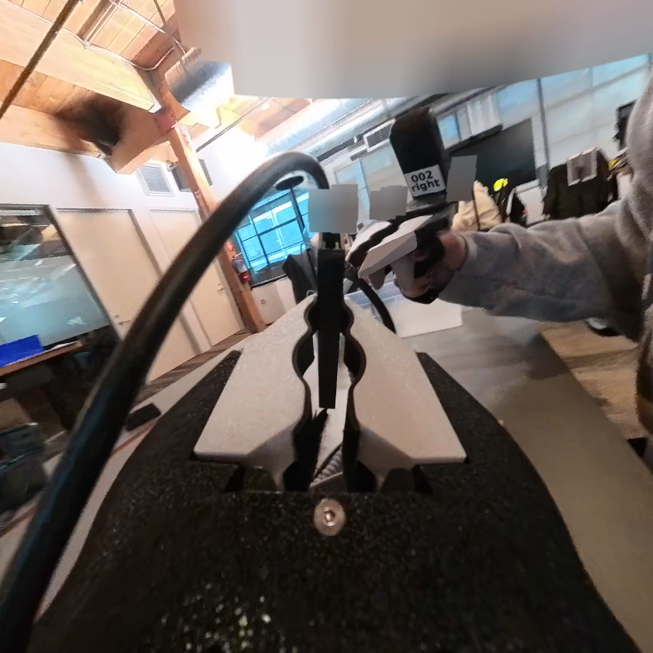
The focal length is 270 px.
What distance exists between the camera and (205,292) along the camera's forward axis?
4.974 meters

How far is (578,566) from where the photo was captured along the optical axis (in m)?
0.047

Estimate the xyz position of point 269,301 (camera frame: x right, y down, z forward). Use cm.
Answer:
(-102.6, -44.1, 490.4)

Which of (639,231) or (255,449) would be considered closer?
(255,449)

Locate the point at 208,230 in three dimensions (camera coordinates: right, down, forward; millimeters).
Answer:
(-23, -19, 53)

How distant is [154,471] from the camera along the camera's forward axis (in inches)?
2.37

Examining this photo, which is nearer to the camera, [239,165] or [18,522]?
[18,522]

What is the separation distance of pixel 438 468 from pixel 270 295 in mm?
4917

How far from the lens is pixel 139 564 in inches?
1.72

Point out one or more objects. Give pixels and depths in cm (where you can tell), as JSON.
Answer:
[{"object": "slim black USB hub", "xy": [330, 318], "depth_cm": 12.2}, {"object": "thick black cable", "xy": [169, 293]}]

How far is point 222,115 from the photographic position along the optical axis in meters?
4.136

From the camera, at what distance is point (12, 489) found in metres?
0.354

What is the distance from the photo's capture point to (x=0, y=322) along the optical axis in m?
2.721

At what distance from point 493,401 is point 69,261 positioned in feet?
14.868

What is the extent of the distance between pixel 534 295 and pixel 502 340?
7.5 cm

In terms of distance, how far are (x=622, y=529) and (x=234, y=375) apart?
210 millimetres

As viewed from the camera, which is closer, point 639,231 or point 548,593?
point 548,593

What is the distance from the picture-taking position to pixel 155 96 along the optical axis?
3.159 m
